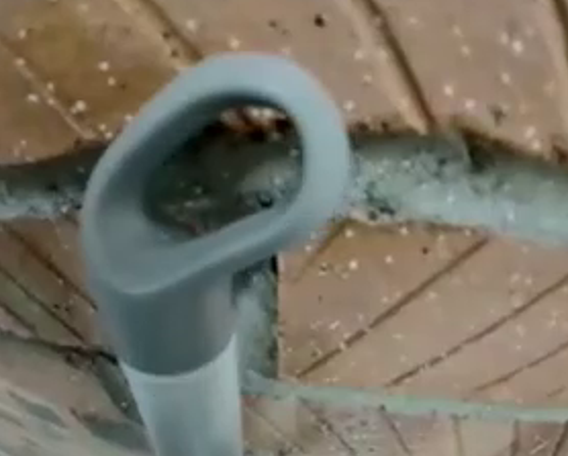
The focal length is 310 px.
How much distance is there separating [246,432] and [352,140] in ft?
0.352

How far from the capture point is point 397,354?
0.064m

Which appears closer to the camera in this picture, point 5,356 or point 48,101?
point 48,101

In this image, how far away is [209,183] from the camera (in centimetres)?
4.8

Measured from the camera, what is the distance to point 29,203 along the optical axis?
5.1cm

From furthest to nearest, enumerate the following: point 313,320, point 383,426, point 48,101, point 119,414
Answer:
point 119,414 → point 383,426 → point 313,320 → point 48,101

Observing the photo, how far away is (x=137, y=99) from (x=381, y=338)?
0.198 feet

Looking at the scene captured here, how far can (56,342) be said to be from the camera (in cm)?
8.1

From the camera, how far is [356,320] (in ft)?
0.195

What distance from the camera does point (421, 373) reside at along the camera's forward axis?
0.217 feet

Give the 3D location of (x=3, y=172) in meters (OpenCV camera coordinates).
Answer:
(-0.053, -0.015, 0.047)

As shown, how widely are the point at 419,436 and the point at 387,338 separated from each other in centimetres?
5.4

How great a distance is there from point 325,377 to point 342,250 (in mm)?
38

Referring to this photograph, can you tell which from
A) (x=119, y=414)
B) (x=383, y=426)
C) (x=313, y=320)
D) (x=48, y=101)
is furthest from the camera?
(x=119, y=414)

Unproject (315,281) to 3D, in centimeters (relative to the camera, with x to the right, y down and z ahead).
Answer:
(0.6, 0.9, 5.6)

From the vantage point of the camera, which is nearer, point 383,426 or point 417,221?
point 417,221

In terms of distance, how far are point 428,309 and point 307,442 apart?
77 mm

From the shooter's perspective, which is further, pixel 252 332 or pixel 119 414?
pixel 119 414

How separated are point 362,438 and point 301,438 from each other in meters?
0.023

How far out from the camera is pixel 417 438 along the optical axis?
85 mm

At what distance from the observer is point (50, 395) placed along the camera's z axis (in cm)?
11.4

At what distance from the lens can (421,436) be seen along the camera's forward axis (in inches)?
3.29

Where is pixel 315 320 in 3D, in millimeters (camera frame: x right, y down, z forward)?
(7, 18, 61)
